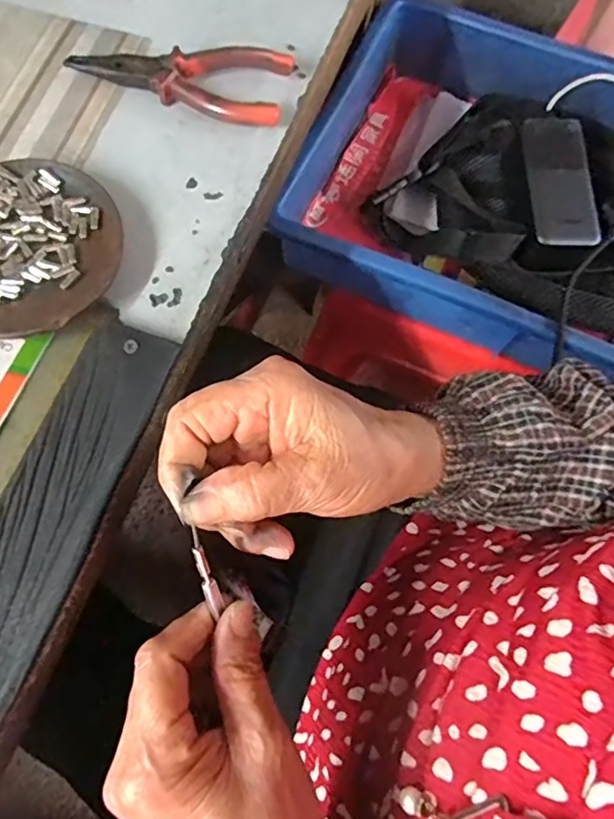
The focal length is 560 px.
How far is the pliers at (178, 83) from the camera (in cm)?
36.6
